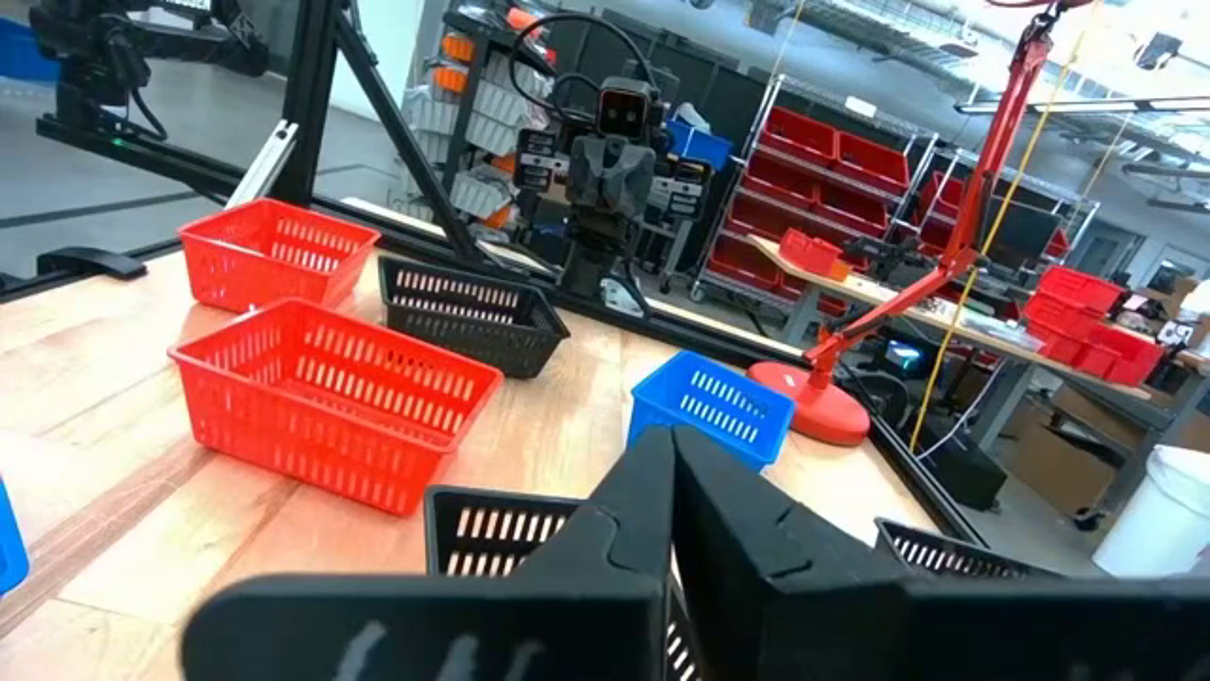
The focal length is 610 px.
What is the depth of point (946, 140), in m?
4.313
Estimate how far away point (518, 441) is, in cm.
44.5
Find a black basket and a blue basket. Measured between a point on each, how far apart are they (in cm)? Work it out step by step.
Black basket: at (439, 292), depth ~ 57.2 cm
Blue basket: at (694, 394), depth ~ 57.6 cm
Difference in the image plane ~ 25.8 cm
Depth difference = 57.6 - 57.2 = 0.4 cm
Straight-line distance = sqrt(difference in the image plane**2 + depth difference**2) = sqrt(25.8**2 + 0.4**2) = 25.8 cm
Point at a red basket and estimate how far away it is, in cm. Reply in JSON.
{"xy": [267, 261], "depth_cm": 44.8}
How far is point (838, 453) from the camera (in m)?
0.629
